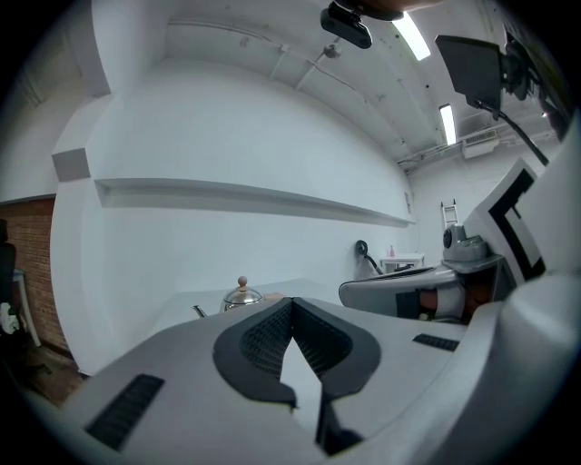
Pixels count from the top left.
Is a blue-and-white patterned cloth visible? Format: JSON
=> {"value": false}
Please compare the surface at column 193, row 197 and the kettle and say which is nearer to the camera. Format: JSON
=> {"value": "kettle"}
